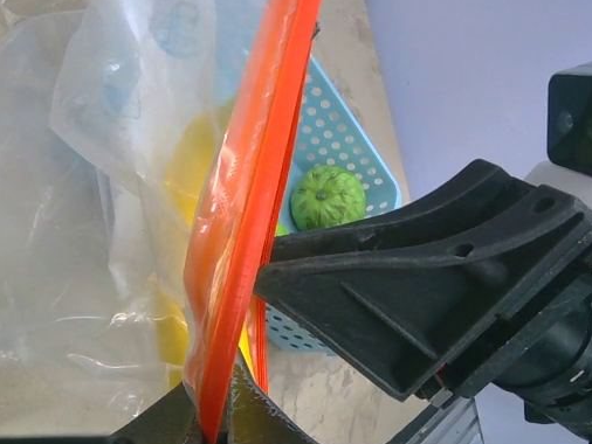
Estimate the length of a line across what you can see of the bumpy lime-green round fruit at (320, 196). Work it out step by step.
Real span ≈ 7.3 cm
Endpoints: (290, 201), (364, 191)
Apparent span = √((364 − 290)² + (201 − 191)²) = 75 px
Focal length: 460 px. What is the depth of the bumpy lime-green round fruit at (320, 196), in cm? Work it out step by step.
Depth = focal length × real span ÷ apparent span = 460 × 7.3 ÷ 75 = 44.8 cm
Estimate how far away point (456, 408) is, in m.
0.69
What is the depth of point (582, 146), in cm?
18.7
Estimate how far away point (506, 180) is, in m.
0.20
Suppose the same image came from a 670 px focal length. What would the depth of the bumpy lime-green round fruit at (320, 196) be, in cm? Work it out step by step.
Depth = focal length × real span ÷ apparent span = 670 × 7.3 ÷ 75 = 65.2 cm
